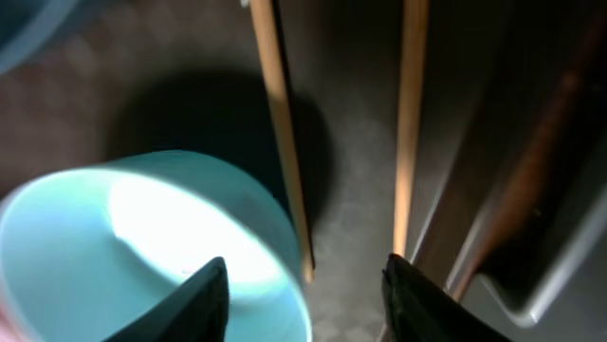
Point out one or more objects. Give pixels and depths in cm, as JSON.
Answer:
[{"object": "chopsticks", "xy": [280, 113], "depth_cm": 11.6}]

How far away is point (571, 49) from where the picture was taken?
0.308 feet

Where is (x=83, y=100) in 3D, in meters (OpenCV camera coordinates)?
(-0.091, -0.029, 0.129)

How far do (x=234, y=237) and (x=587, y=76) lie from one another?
0.143 metres

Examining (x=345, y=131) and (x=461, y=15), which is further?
(x=345, y=131)

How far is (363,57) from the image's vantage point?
10.6 cm

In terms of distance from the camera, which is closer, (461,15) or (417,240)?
(461,15)

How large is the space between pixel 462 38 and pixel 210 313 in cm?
11.2

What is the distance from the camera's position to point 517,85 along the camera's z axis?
0.101 metres

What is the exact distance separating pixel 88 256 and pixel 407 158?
14.6 cm

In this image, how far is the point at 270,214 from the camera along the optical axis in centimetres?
11.0

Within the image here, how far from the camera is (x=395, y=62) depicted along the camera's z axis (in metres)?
0.105

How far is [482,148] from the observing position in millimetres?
111

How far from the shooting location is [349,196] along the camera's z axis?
129 mm

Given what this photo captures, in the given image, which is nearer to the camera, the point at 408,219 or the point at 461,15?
the point at 461,15

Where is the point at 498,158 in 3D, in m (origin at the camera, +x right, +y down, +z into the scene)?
(0.072, -0.004, 0.111)

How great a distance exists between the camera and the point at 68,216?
0.408 feet

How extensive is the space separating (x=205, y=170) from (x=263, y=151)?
30 millimetres
